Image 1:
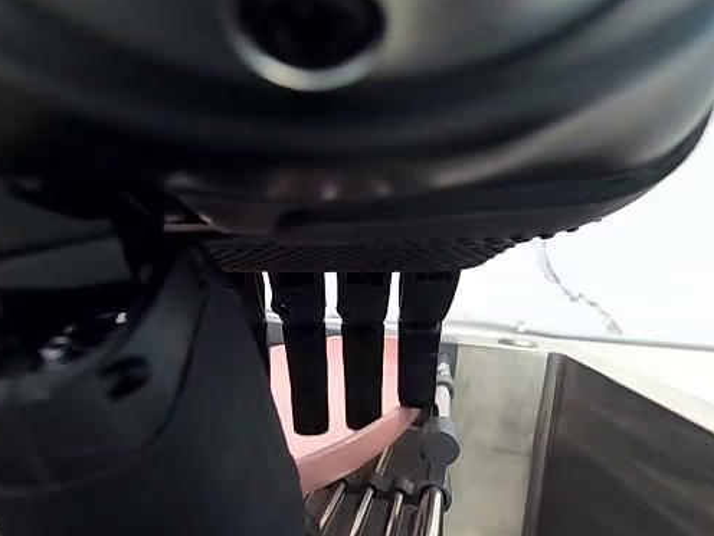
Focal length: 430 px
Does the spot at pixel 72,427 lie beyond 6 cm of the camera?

no

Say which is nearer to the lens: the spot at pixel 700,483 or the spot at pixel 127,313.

spot at pixel 127,313

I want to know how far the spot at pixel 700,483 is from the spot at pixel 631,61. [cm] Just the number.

13.2

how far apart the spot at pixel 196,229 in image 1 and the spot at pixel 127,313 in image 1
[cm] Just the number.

1.6

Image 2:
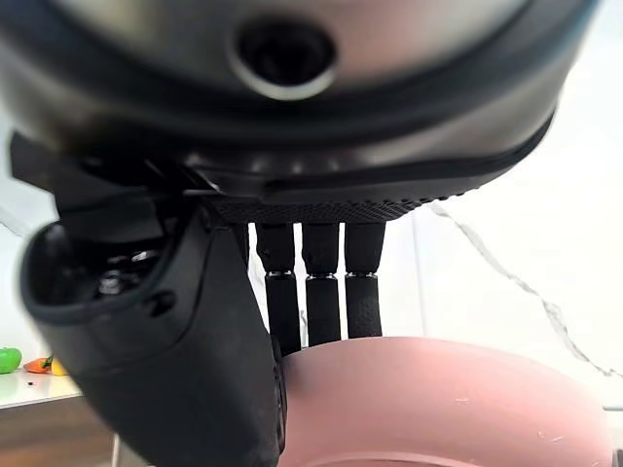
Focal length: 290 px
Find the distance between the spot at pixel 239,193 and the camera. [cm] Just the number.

6.2

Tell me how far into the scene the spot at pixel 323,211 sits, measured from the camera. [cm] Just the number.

8.8

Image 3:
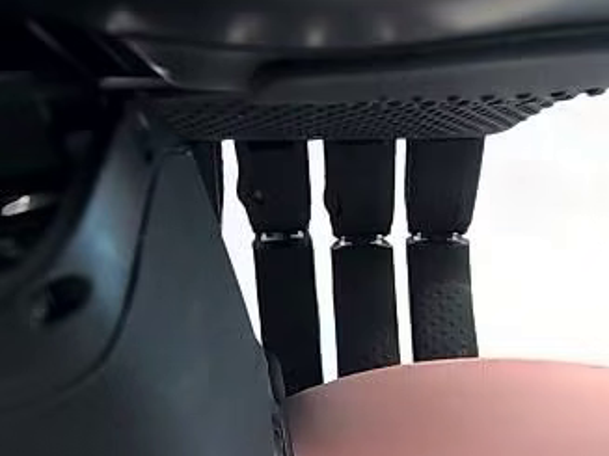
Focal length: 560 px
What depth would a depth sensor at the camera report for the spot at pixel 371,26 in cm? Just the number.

5.6

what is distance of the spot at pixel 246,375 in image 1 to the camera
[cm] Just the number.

6.6

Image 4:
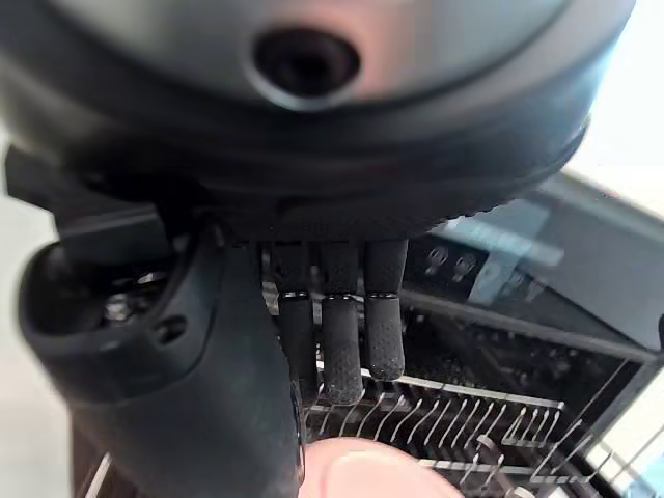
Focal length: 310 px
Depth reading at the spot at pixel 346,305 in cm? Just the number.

14.3

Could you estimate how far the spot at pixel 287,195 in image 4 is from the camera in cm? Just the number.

6.0

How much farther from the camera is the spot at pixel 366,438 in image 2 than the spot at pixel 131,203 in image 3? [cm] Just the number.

3.2

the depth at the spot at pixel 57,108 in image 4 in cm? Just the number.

4.6

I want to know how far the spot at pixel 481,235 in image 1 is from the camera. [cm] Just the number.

7.2

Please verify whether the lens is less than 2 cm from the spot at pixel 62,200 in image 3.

no

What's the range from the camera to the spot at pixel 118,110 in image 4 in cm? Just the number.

4.6

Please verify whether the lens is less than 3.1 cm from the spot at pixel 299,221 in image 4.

no

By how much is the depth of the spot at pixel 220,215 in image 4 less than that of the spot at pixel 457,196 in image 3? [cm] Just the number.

6.3

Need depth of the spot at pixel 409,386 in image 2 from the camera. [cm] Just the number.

9.6

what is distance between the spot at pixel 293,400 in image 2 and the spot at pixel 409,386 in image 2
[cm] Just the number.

3.8

